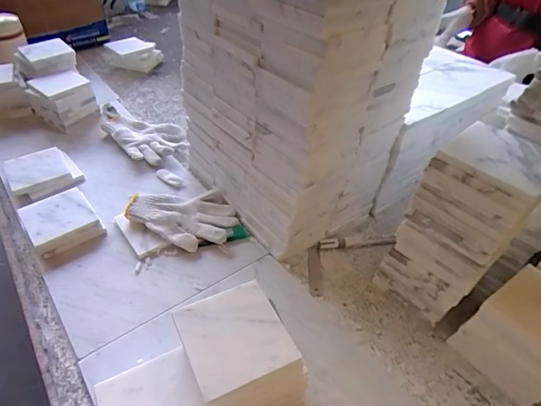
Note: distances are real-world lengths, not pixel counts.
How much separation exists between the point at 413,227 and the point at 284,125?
207 mm

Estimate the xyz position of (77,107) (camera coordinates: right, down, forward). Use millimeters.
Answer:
(-423, -210, 813)

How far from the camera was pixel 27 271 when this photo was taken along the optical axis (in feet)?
1.842

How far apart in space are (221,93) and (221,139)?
8.3 cm

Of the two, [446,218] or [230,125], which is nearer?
[446,218]

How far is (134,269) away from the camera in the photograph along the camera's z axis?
0.566m

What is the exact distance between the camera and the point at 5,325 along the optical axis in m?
1.289

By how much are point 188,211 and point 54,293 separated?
0.770ft

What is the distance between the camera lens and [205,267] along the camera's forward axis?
58.2 centimetres

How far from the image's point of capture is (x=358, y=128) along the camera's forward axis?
1.703 ft

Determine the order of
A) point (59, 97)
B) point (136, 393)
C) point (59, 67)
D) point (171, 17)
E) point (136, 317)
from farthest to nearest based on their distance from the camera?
point (171, 17) → point (59, 67) → point (59, 97) → point (136, 317) → point (136, 393)

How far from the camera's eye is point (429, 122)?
63.7cm

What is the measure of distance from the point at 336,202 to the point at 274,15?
0.294 meters

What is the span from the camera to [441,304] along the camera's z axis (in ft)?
1.722

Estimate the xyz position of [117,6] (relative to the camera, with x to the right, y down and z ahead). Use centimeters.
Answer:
(-56.8, -72.9, 139.0)

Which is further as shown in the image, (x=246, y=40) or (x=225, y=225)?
(x=225, y=225)

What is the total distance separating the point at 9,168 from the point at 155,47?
1.954 ft

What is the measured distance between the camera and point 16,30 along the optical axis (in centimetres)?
91.9

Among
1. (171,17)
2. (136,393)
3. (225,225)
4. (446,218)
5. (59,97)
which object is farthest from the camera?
(171,17)

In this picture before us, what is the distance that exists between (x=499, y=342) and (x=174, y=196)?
510mm

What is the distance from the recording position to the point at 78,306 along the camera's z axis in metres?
0.512

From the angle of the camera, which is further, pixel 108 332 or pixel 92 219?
pixel 92 219

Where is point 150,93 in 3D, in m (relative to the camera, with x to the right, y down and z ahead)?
(-0.316, -0.288, 0.991)
